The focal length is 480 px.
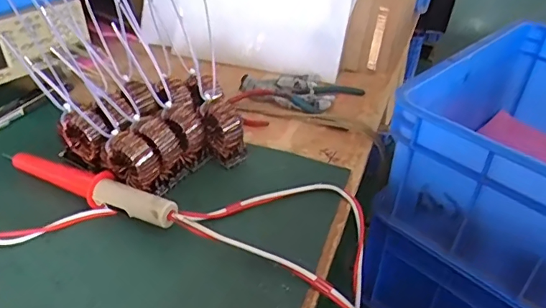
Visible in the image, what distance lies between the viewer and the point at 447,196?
59.3cm

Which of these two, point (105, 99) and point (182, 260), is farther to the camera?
point (105, 99)

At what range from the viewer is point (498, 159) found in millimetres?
504

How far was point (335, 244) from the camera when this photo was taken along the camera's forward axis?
542mm

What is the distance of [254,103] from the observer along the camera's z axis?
73.0cm

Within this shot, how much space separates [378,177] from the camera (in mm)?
670

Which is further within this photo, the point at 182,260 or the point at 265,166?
the point at 265,166

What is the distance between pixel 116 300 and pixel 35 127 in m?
0.310

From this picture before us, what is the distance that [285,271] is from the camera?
494 mm

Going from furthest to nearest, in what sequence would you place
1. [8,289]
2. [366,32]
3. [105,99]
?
[366,32] > [105,99] > [8,289]

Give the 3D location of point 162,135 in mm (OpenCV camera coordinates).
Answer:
(-129, -21, 555)

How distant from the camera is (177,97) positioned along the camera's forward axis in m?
0.630

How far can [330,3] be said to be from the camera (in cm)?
69.7

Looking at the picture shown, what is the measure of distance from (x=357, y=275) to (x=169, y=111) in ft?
0.980

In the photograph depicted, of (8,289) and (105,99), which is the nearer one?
(8,289)

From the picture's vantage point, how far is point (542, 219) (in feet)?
1.681

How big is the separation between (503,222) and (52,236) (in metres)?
0.504

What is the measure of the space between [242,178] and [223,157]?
36 millimetres

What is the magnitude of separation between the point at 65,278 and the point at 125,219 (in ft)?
0.281

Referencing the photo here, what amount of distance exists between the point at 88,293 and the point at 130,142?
0.559 ft

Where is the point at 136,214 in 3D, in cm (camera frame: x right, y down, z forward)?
(-14.6, 6.4, 50.9)

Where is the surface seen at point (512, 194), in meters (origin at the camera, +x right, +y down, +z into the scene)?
(0.261, 0.044, 0.517)

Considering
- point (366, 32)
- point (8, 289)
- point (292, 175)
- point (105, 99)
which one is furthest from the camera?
point (366, 32)
